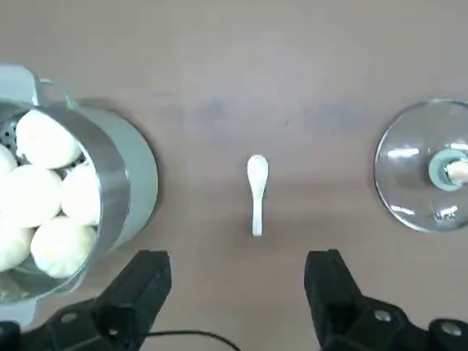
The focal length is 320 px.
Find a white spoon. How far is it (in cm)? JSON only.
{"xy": [256, 166], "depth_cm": 55.5}
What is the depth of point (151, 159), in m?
0.526
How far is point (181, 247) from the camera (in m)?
0.575
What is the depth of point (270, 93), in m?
0.553
